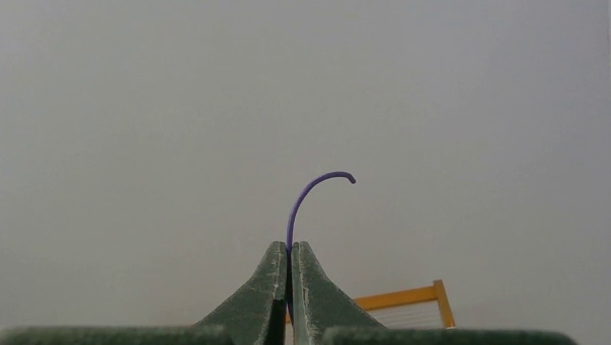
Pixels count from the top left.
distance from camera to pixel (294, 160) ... 24.2in.
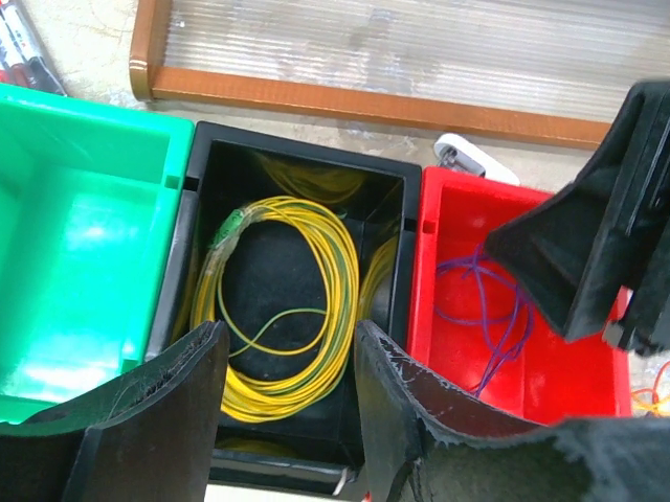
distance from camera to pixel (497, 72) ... 14.3in.
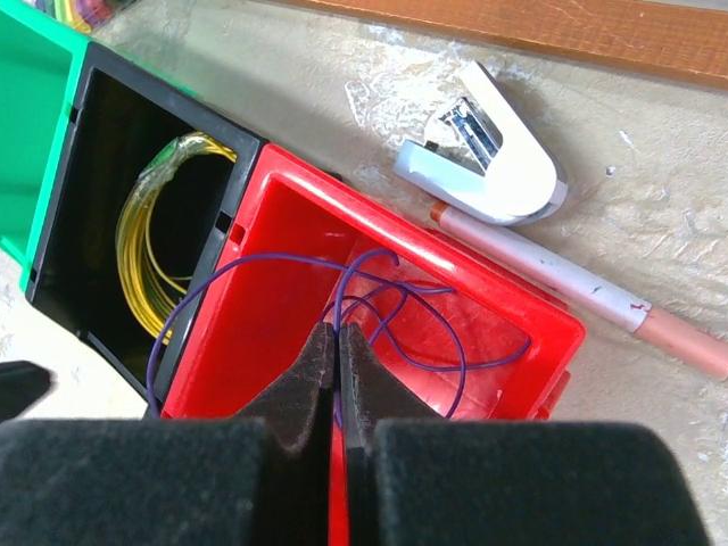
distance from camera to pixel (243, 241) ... 7.0in.
